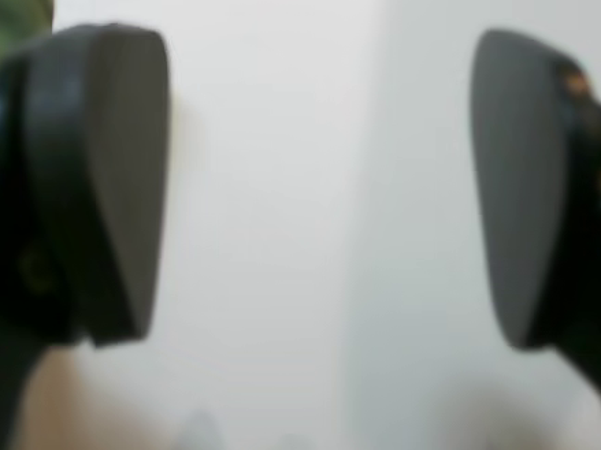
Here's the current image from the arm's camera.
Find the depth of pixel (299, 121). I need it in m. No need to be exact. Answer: 0.22 meters
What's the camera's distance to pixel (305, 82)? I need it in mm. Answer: 219 millimeters
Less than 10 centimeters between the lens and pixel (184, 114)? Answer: No
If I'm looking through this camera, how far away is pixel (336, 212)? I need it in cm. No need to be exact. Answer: 22 centimeters
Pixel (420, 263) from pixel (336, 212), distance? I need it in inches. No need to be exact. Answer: 1 inch
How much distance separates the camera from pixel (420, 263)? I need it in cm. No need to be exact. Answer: 22 centimeters
